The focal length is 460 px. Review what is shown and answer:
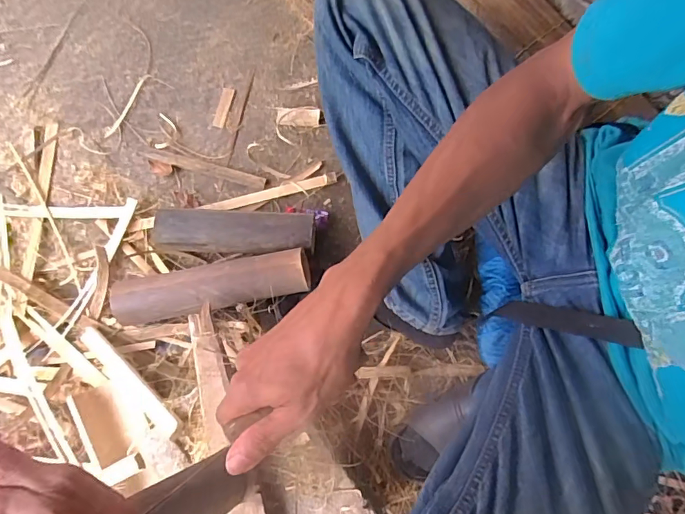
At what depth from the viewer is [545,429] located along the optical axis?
0.404m

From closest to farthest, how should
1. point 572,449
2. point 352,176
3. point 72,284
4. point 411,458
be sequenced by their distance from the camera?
1. point 572,449
2. point 352,176
3. point 411,458
4. point 72,284

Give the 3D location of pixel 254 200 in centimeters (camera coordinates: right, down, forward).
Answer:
(-14.5, -9.2, 75.9)

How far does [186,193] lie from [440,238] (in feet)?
1.814

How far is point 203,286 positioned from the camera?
0.654 metres

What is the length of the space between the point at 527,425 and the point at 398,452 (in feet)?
0.963

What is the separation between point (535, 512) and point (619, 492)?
8.4 centimetres

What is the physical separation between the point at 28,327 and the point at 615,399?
0.782m

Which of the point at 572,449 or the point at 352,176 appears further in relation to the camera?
the point at 352,176

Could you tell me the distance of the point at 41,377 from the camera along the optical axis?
2.307ft

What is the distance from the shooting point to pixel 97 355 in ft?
2.265

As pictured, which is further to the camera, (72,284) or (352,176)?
(72,284)

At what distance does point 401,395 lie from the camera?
0.677 m

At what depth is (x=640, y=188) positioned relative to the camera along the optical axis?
345 mm

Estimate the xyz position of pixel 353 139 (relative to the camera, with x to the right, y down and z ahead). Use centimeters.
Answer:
(1.4, -14.3, 56.4)

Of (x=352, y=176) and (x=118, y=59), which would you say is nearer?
(x=352, y=176)

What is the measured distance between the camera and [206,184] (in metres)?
0.775

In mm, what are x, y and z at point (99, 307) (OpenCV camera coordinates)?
(-372, 78, 709)

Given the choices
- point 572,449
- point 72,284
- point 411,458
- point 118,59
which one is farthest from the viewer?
point 118,59

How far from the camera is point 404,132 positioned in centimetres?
49.8

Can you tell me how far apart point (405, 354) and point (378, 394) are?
69mm

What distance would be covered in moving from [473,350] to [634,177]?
403mm

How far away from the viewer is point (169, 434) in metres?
0.590
